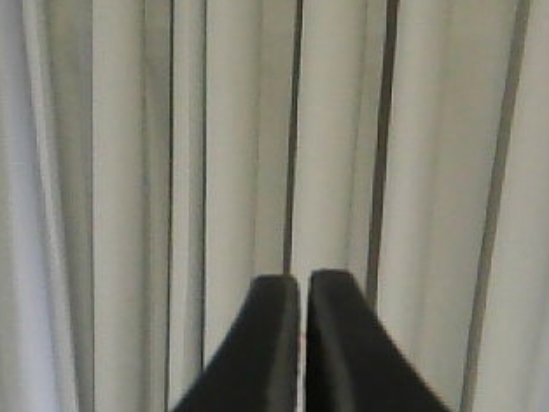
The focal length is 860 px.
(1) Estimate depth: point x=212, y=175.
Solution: 40.0 inches, roughly.
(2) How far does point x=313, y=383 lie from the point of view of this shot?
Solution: Depth: 4.1 inches.
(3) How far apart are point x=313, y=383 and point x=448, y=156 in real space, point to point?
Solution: Just about 38.0 inches.
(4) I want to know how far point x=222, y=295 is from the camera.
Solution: Close to 42.4 inches.
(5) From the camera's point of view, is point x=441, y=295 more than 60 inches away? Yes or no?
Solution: No
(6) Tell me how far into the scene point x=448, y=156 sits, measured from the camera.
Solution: The camera is 41.1 inches from point x=448, y=156.
